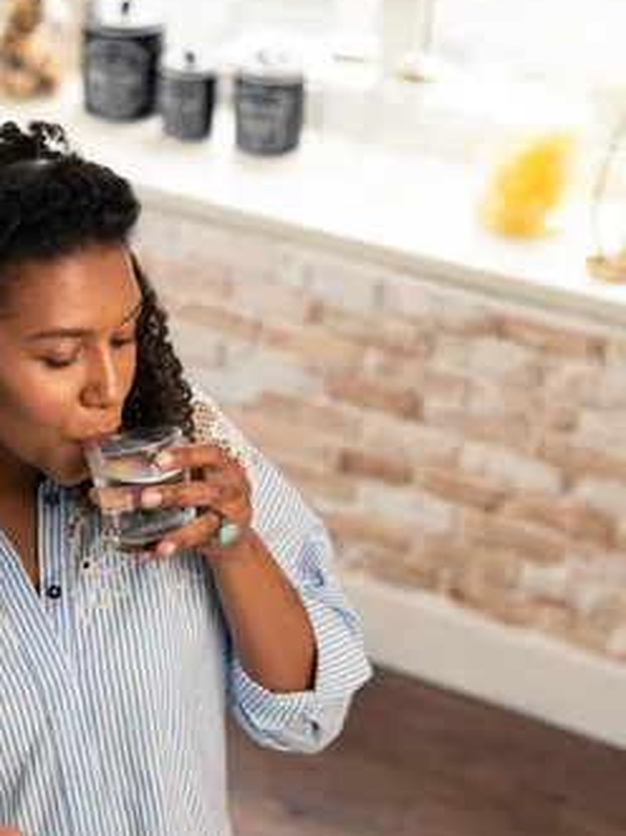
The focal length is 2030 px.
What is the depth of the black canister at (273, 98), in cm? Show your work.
Opposite edges: (265, 53), (265, 158)
Actual size ≈ 18.2 cm
Size in the image = 158 − 53 = 105 px
Distance from the camera = focal length × actual size ÷ size in the image = 2030 × 18.2 ÷ 105 = 351.9 cm
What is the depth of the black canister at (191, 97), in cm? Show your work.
Opposite edges: (189, 51), (185, 143)
Actual size ≈ 16.2 cm
Size in the image = √((189 − 185)² + (143 − 51)²) = 92 px
Distance from the camera = focal length × actual size ÷ size in the image = 2030 × 16.2 ÷ 92 = 357.5 cm
